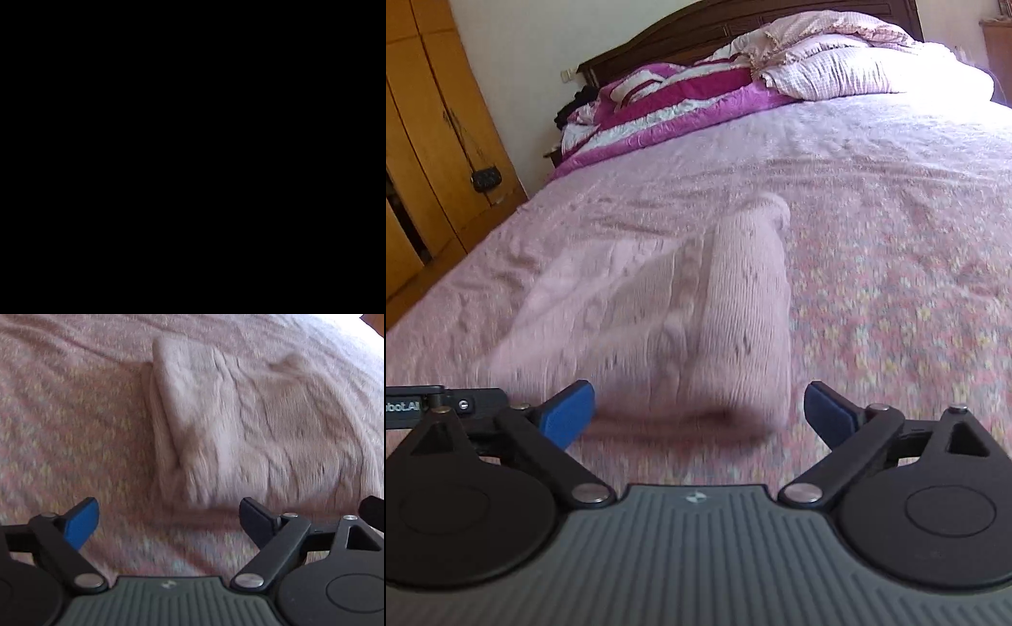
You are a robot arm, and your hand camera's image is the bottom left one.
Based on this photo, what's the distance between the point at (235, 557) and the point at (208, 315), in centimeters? 46
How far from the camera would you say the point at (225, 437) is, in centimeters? 19
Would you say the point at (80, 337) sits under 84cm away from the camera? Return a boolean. true
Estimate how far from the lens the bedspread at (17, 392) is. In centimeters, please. 25
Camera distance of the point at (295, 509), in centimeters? 20
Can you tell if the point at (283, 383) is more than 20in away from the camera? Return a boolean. false
